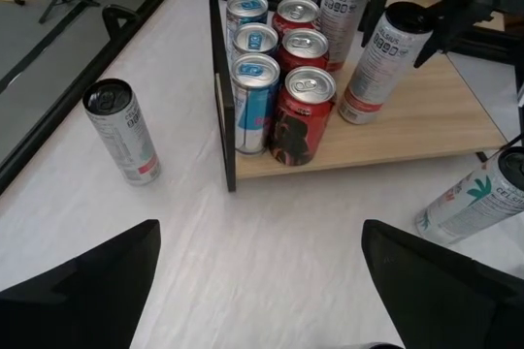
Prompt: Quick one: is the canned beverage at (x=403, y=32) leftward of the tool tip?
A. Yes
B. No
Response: B.

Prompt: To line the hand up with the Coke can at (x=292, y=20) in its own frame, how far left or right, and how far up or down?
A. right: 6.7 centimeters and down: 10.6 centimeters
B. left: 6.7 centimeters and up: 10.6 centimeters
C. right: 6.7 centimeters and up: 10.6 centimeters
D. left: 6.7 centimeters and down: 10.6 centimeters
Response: C.

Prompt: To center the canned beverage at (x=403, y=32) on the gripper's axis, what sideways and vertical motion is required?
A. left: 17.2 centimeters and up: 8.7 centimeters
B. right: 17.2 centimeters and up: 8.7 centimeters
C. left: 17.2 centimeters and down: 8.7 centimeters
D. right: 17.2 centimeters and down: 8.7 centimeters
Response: B.

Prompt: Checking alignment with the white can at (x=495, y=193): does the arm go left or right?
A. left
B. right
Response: B.

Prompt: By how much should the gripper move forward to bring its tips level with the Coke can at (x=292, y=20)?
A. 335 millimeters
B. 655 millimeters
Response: A.

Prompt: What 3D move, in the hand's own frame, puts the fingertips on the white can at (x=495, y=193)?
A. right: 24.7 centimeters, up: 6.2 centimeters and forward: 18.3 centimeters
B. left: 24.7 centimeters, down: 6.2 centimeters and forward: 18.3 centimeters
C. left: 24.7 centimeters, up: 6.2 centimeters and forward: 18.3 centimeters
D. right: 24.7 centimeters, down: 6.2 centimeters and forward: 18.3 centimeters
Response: D.

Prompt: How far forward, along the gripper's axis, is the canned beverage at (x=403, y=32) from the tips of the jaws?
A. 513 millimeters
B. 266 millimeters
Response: B.

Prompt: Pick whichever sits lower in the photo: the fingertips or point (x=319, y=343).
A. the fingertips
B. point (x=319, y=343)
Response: B.

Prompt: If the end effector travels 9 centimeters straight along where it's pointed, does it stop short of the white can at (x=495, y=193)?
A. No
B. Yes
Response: B.

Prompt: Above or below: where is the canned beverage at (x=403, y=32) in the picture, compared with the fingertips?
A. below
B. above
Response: B.

